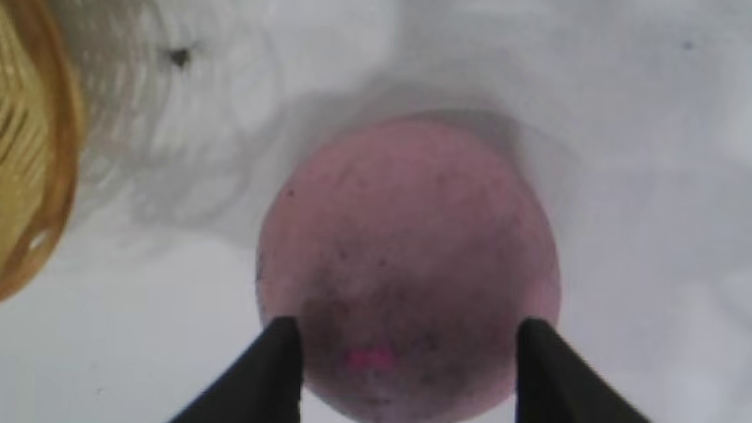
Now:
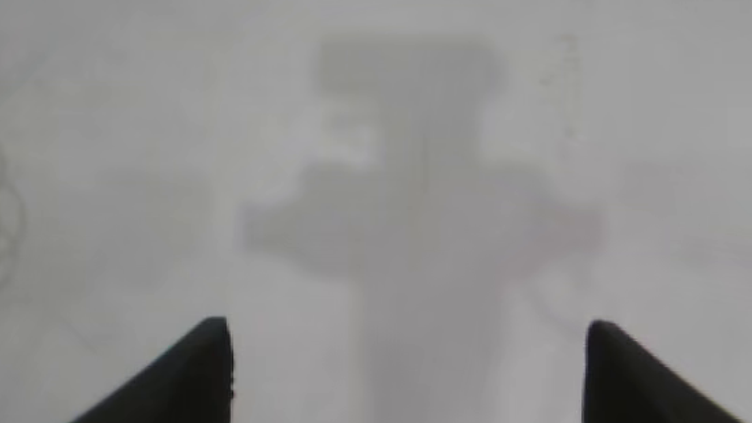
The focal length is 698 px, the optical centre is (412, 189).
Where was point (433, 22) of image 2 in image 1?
out of view
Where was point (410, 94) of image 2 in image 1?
out of view
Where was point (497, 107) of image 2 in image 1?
out of view
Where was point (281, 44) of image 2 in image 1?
out of view
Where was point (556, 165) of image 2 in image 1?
out of view
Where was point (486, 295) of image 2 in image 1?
out of view
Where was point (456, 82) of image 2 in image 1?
out of view
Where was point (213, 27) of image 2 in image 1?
out of view
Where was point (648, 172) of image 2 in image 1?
out of view
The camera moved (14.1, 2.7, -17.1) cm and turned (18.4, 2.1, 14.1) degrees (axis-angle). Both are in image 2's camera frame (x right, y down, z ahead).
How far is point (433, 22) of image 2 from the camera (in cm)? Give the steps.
Match in image 1: out of view, so can't triangulate
Estimated depth ≈ 32.7 cm
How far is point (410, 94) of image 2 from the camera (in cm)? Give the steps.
Match in image 1: out of view, so can't triangulate
Estimated depth ≈ 32.9 cm
